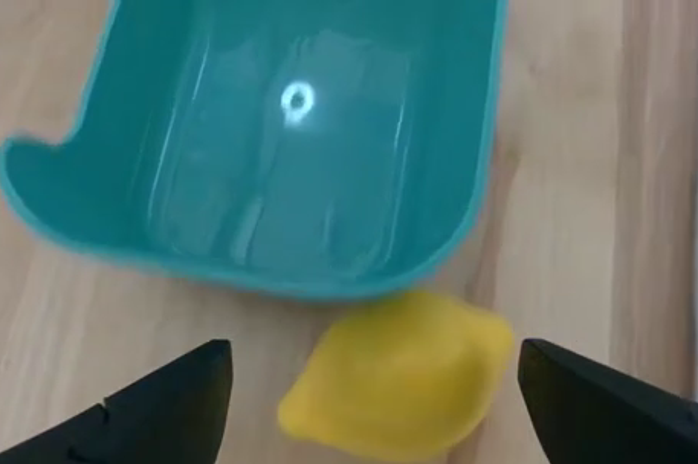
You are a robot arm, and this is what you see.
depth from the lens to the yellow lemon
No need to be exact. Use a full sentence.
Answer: The distance from the camera to the yellow lemon is 122 mm.
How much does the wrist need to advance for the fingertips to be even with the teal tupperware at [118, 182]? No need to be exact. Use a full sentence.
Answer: Measured along the approach axis, the fingertips are short of the teal tupperware by 48 mm.
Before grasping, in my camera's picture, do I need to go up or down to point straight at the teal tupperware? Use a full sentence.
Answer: In the wrist camera image, pointing straight at the teal tupperware requires the gripper to move up.
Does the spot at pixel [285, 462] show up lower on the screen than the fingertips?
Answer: Yes.
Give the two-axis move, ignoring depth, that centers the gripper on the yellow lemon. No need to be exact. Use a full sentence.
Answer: To line the gripper up with the yellow lemon, it should move 6 mm to the right and 9 mm down.
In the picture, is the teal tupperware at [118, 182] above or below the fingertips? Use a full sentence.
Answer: The teal tupperware at [118, 182] appears above the fingertips in the picture.
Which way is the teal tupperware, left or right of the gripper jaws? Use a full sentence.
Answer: Relative to my fingers, the teal tupperware is on my left.
